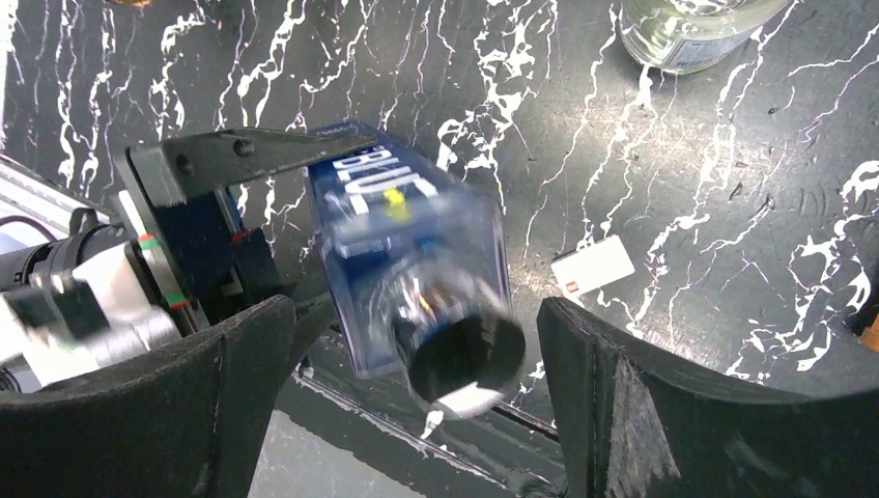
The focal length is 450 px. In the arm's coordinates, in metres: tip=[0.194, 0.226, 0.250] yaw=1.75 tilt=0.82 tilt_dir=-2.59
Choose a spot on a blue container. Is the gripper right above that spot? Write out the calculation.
Blue container: pixel (407, 227)
Going straight down, the gripper lands at: (530, 242)
Offset right in the picture ≈ -0.003 m
Offset up in the picture ≈ 0.026 m
Picture right, in the arm's axes = (cos(yaw), sin(yaw)) = (cos(1.75), sin(1.75)) = (-0.178, 0.984)
Picture up, in the arm's axes = (-sin(yaw), cos(yaw)) = (-0.984, -0.178)
Move = offset right · picture right + offset up · picture up = -0.003 · (-0.178, 0.984) + 0.026 · (-0.984, -0.178) = (-0.025, -0.008) m
New position = tip + move = (0.194, 0.226) + (-0.025, -0.008) = (0.169, 0.218) m
Length of the move = √((-0.025)² + (-0.008)²) = 0.026 m
Lined up (within 0.02 m)? 0.026 ≥ 0.02, so no
